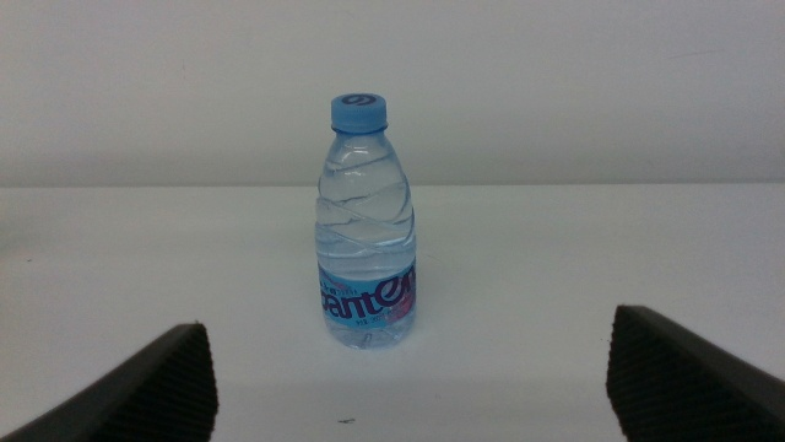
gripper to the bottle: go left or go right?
left
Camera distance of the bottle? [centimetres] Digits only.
31.8
